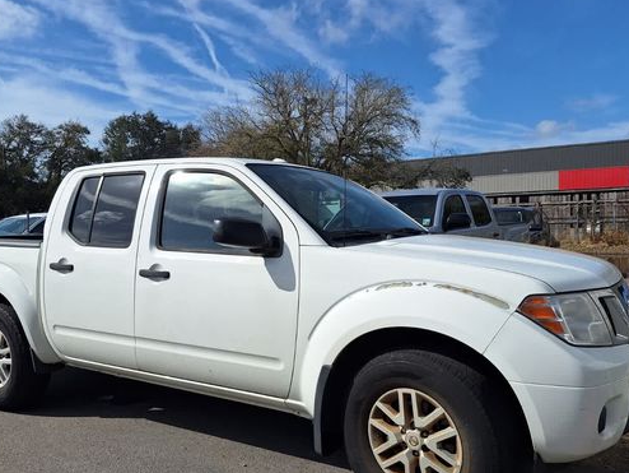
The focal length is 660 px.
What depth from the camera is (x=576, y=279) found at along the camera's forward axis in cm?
323

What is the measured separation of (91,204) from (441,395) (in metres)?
2.98

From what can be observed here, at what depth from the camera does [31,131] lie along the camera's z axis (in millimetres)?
54222

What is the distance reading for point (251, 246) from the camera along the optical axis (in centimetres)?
367

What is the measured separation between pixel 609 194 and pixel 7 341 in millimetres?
40326

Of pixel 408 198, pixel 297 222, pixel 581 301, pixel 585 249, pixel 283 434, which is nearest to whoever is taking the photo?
pixel 581 301

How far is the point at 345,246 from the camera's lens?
3.72 m

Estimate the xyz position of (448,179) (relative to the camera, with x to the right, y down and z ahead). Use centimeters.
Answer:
(877, -374, 4351)

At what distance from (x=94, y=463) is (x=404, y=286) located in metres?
2.37

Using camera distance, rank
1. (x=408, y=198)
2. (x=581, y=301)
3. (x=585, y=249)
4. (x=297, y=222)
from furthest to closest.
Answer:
(x=585, y=249)
(x=408, y=198)
(x=297, y=222)
(x=581, y=301)

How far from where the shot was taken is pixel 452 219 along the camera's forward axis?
6.54m

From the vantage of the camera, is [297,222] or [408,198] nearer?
[297,222]

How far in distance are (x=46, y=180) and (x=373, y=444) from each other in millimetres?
55184

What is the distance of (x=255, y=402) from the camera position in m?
3.94

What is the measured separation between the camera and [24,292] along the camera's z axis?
5.00 metres

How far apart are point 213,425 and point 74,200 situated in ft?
6.55

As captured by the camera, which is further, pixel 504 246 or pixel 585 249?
pixel 585 249

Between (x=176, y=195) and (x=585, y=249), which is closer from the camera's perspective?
(x=176, y=195)

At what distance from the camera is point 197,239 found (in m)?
4.16

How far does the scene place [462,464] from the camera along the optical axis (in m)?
3.13

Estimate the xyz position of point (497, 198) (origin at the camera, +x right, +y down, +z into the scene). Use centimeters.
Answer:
(1227, -256, 4481)

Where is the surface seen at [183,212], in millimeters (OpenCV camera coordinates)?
(-861, -159, 4307)

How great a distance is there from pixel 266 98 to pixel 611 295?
98.8 feet
